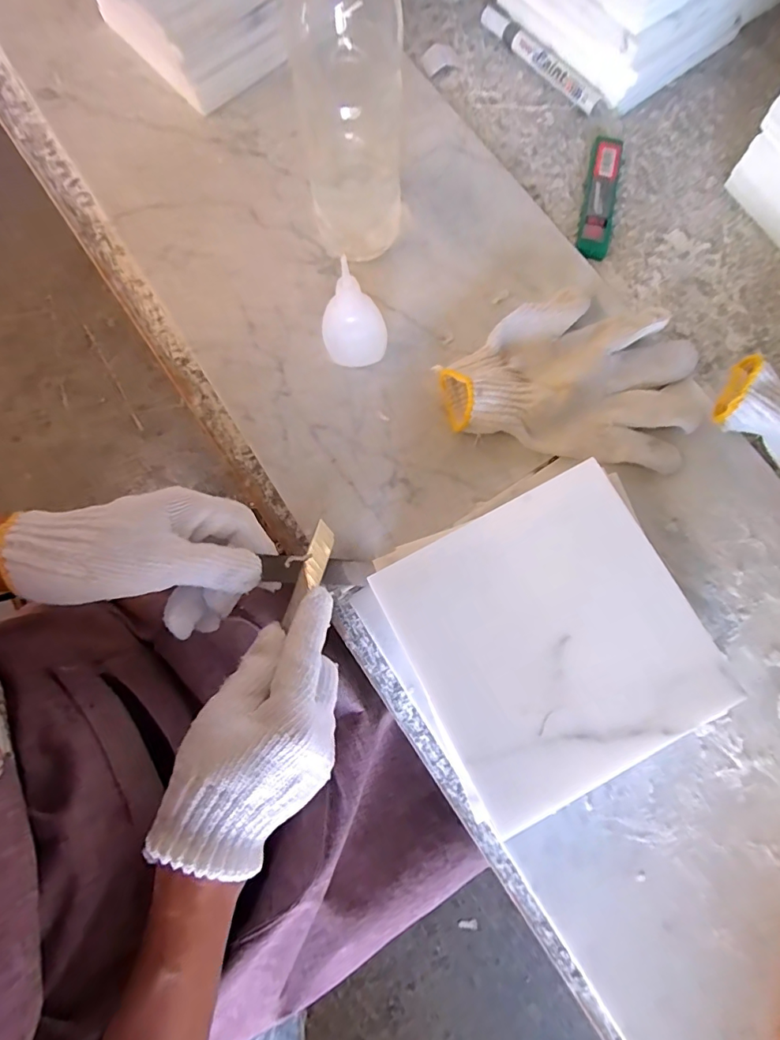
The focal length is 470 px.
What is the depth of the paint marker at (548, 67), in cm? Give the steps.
Edge pixels: (482, 11), (597, 108)
Real size across the view ≈ 13.4 cm
Apparent size = sqrt((597 - 482)^2 + (108 - 11)^2) = 150 px
Distance = focal length * real size / apparent size = 470 * 13.4 / 150 = 42.0 cm
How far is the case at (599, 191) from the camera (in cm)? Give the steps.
Edge pixels: (606, 136), (590, 260)
Real size across the view ≈ 10.4 cm
Apparent size = sqrt((606 - 590)^2 + (260 - 136)^2) = 125 px
Distance = focal length * real size / apparent size = 470 * 10.4 / 125 = 39.1 cm
